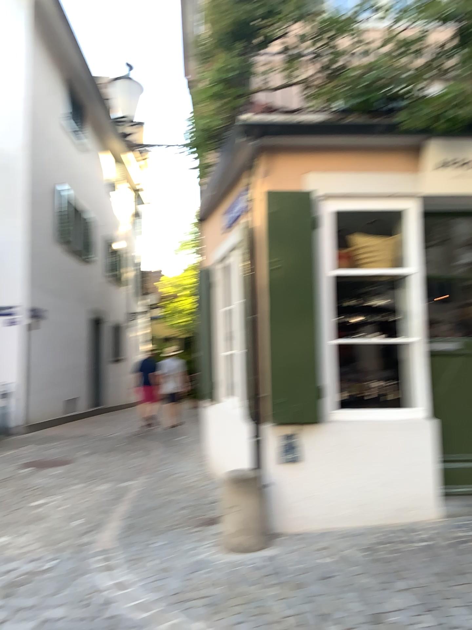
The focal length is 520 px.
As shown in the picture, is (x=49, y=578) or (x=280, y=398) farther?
(x=280, y=398)

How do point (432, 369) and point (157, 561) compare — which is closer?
point (157, 561)

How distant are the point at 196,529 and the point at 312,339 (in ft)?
5.30

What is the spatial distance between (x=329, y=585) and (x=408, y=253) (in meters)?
2.36

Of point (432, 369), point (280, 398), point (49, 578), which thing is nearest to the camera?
point (49, 578)

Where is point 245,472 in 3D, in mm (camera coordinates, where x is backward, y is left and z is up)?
(-3543, -73, -1111)

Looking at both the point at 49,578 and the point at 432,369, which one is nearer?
the point at 49,578

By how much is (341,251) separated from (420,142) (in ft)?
3.20

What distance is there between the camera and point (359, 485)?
3727 mm

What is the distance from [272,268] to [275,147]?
957mm

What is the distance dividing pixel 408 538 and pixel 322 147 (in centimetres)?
279

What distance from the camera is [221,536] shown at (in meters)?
3.42

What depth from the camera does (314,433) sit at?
3752mm

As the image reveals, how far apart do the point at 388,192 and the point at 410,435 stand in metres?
1.81

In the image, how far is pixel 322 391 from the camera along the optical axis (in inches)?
146

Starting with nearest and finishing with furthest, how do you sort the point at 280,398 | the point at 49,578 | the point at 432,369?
1. the point at 49,578
2. the point at 280,398
3. the point at 432,369

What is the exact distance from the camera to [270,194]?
12.7 ft

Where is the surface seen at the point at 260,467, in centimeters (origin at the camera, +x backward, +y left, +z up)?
(-378, -18, -115)

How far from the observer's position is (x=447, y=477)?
4191 mm

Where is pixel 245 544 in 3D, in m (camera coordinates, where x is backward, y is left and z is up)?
(-3.31, -0.07, -1.49)

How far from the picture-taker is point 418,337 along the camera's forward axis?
12.6 feet

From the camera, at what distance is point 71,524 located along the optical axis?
417 cm

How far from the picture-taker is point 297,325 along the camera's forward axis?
374cm
